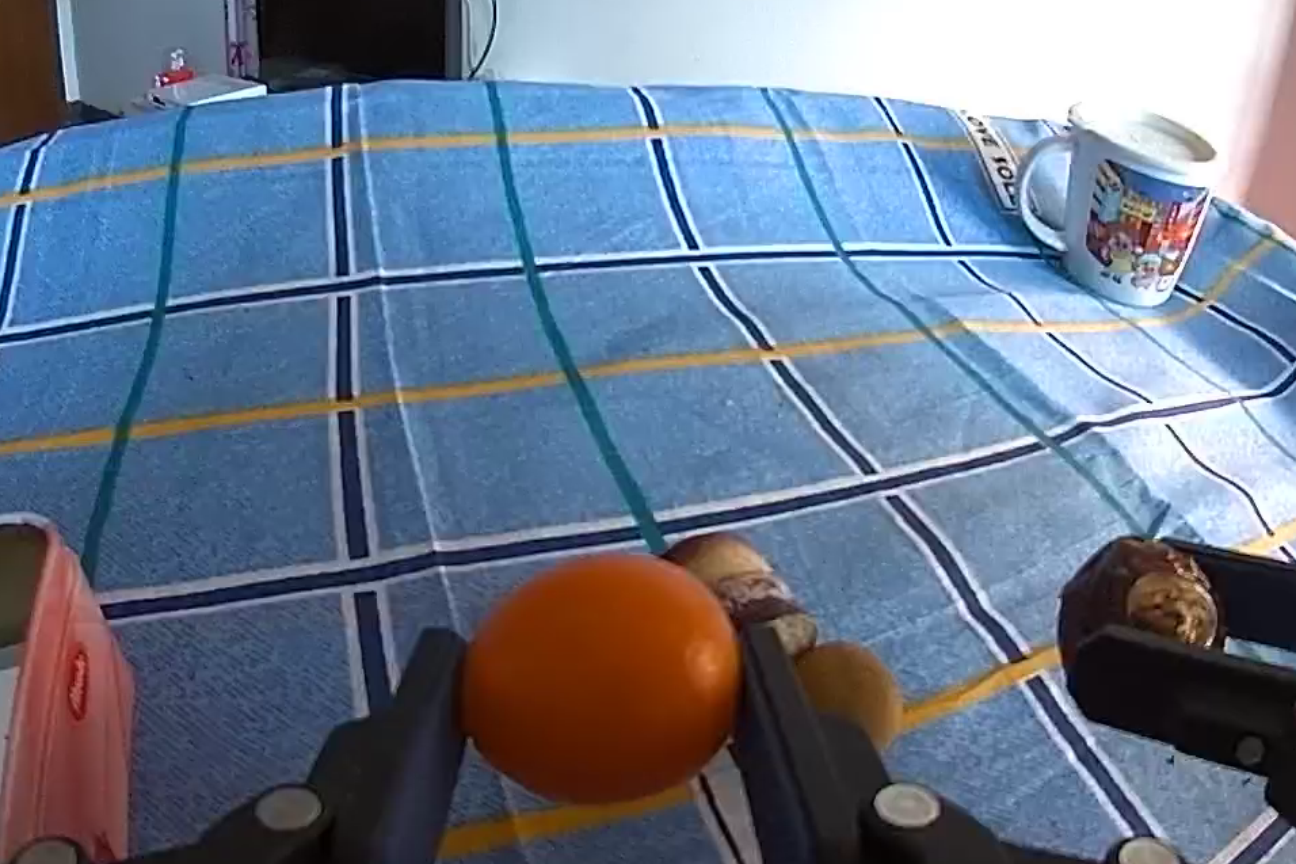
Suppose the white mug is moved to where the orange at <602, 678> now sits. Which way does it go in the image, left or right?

left

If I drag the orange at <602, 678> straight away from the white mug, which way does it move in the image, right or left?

left

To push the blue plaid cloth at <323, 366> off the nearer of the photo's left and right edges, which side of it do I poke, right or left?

right

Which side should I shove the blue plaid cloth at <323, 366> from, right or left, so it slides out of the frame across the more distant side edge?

left

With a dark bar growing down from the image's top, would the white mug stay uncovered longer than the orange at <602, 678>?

no

